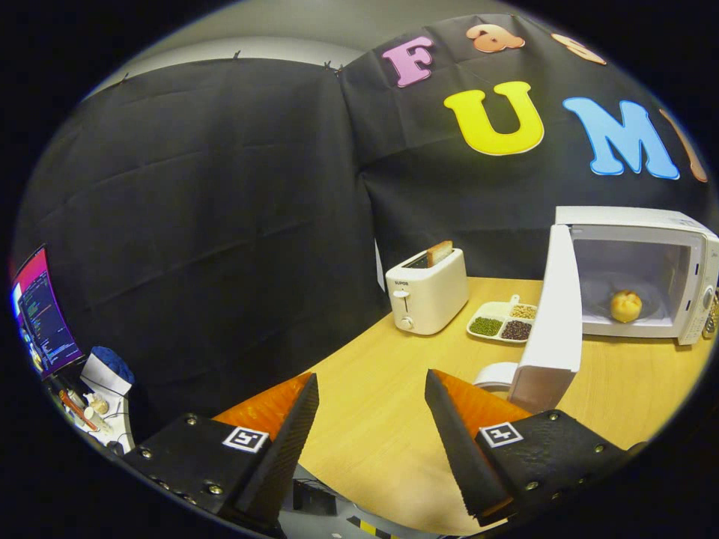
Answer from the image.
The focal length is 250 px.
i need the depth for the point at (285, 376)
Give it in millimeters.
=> 769
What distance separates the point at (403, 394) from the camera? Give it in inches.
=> 14.1
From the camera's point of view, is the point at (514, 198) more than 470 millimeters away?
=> yes
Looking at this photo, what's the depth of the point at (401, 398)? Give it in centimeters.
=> 35.0
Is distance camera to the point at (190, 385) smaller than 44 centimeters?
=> no
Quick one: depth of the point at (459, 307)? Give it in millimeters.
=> 557
